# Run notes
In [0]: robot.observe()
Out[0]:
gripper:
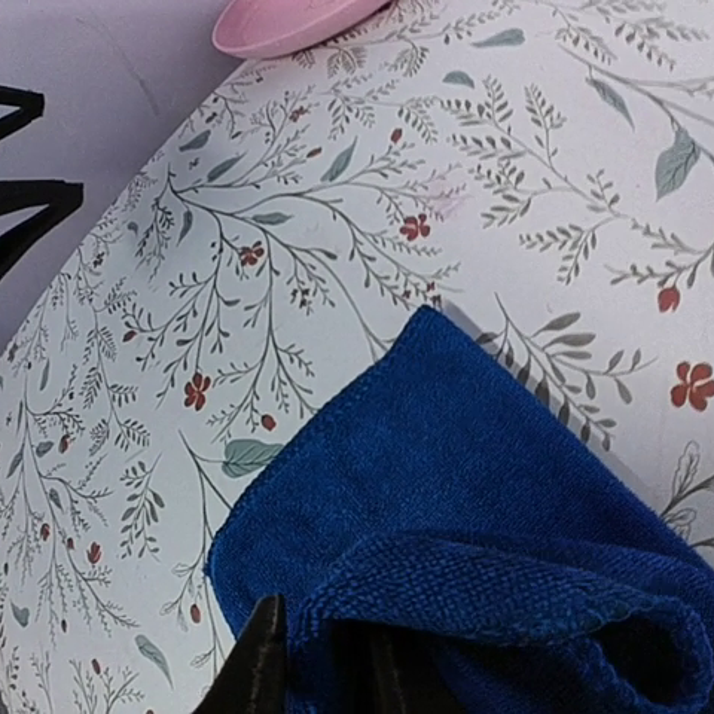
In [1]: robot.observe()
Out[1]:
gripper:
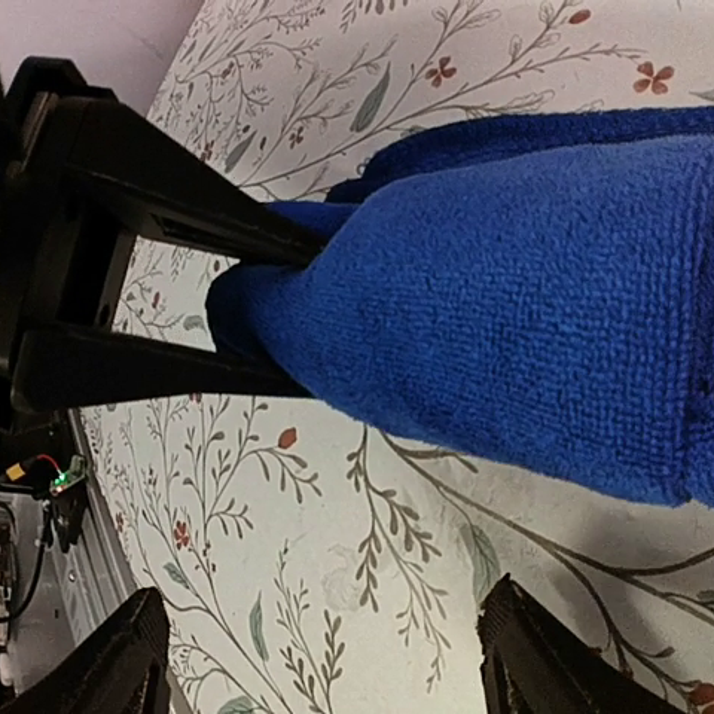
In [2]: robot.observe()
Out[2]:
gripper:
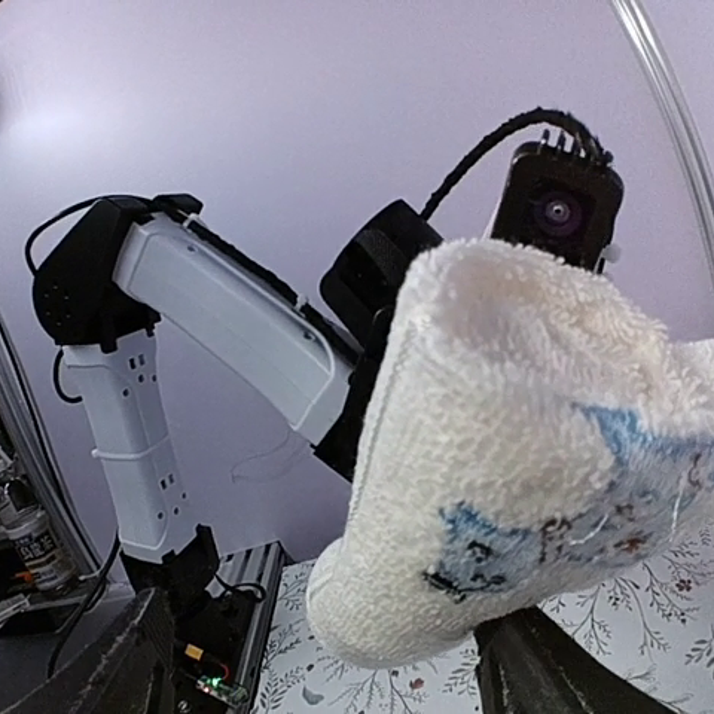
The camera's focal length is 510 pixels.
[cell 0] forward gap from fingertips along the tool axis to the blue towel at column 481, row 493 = 5.2 cm
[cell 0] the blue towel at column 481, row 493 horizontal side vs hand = Right
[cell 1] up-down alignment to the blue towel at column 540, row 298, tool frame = 6.7 cm up
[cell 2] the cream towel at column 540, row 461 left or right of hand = Right
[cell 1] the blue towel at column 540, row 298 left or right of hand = Right
